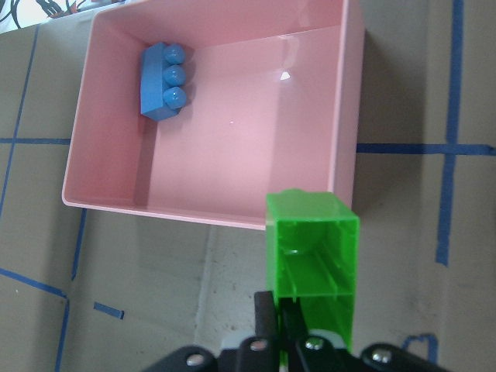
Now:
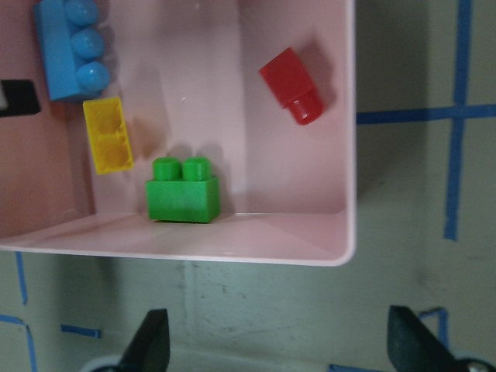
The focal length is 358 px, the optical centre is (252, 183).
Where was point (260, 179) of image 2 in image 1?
hidden
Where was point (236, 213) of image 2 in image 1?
hidden
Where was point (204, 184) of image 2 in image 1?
hidden
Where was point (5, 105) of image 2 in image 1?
moved
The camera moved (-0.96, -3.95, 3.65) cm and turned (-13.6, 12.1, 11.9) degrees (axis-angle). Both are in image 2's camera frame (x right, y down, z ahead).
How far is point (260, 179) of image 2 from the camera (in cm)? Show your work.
In image 1: hidden, so can't triangulate
Depth ≈ 34.2 cm
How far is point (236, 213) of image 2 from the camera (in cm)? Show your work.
In image 1: hidden, so can't triangulate
Depth ≈ 35.5 cm
